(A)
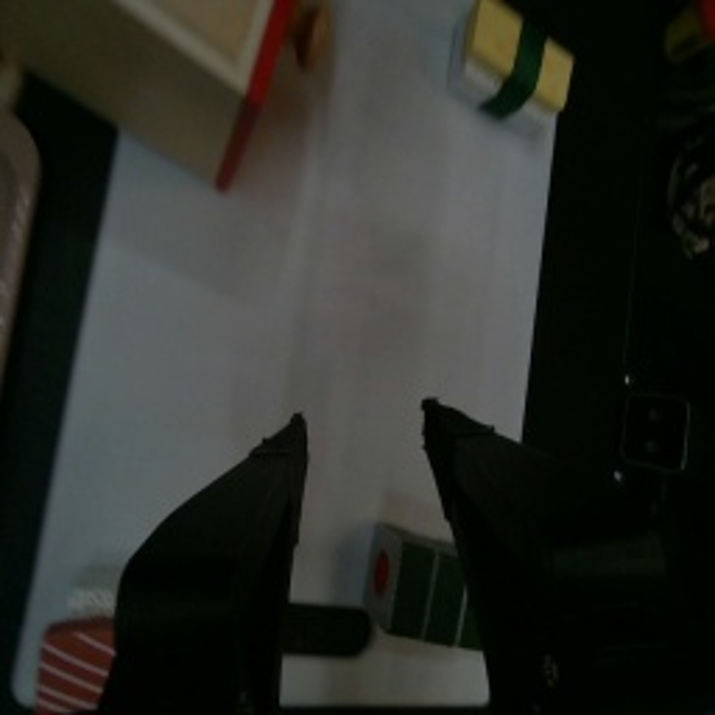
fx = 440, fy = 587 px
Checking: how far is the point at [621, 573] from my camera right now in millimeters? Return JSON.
{"estimate_mm": 72}
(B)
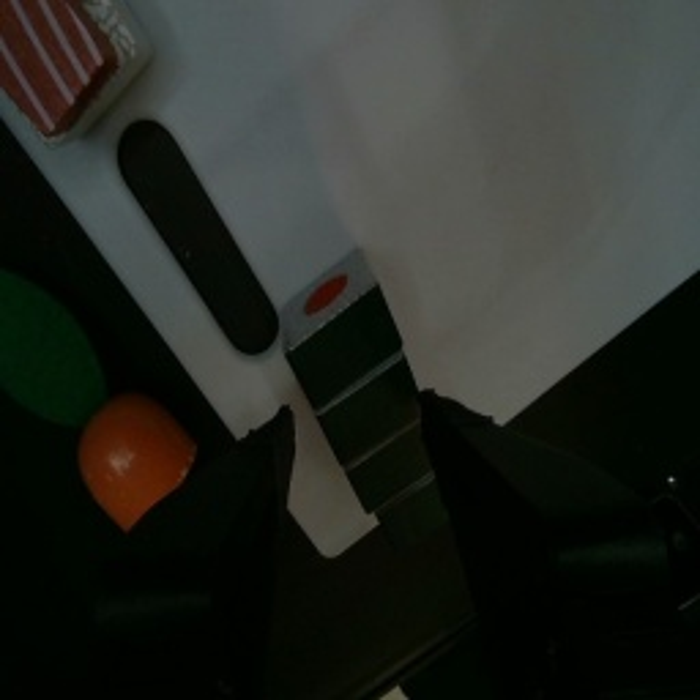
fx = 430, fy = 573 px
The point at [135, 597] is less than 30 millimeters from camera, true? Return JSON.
{"estimate": false}
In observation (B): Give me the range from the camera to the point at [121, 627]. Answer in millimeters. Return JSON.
{"estimate_mm": 69}
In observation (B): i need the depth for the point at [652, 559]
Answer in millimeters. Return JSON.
{"estimate_mm": 72}
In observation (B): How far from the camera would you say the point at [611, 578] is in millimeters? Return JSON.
{"estimate_mm": 72}
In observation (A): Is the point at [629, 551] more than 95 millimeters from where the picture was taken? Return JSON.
{"estimate": false}
